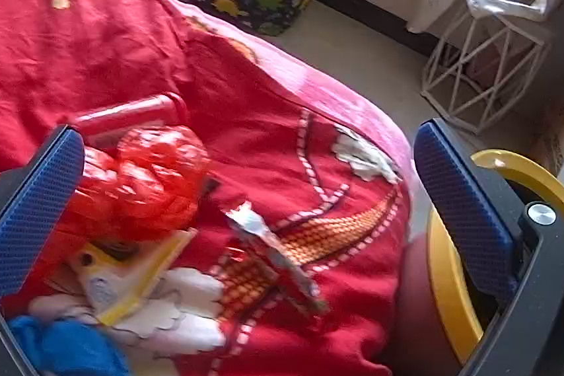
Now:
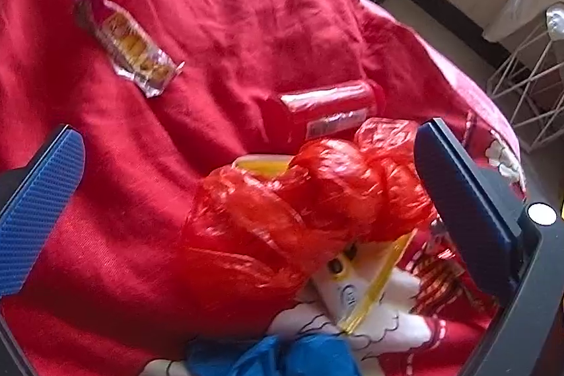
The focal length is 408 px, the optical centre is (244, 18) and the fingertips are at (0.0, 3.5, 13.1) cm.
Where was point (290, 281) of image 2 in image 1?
[37, 270]
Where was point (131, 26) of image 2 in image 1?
out of view
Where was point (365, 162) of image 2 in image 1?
[111, 166]
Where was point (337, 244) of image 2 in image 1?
[75, 239]
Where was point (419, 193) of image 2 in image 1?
[158, 193]
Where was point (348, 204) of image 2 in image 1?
[77, 203]
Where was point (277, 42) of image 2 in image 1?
[89, 70]
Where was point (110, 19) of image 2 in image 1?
out of view
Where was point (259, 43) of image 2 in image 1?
[71, 73]
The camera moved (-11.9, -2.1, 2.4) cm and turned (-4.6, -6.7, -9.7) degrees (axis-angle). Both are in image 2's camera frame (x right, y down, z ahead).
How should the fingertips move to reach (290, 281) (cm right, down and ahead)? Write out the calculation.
Same point in image 1: (37, 270)
Lens distortion: too large to triangulate
Estimated depth: about 14.1 cm
Right of the camera: about 1.9 cm
Down from the camera: about 10.8 cm
From the fingertips = (right, down, depth) - fingertips = (1.9, 10.8, 14.1) - (0.0, 3.5, 13.1) = (1.9, 7.3, 1.0) cm
Between the fingers? no
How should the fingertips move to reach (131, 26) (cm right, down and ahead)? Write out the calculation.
Same point in image 1: out of view, so can't triangulate
Estimated depth: about 23.4 cm
Right of the camera: about -6.7 cm
Down from the camera: about 0.5 cm
From the fingertips = (right, down, depth) - fingertips = (-6.7, 0.5, 23.4) - (0.0, 3.5, 13.1) = (-6.7, -3.0, 10.3) cm
Between the fingers? no
